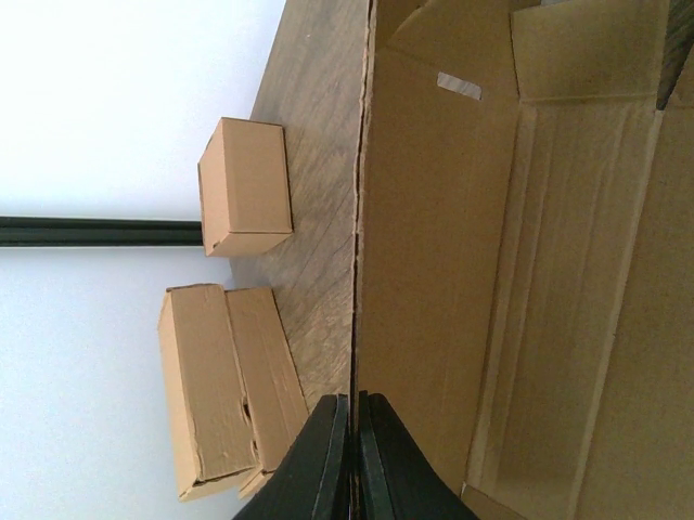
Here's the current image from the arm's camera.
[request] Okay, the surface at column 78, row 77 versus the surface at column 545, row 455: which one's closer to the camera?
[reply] The surface at column 545, row 455
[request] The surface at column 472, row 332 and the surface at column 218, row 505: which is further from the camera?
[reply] The surface at column 218, row 505
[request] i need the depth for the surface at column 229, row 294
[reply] 435 mm
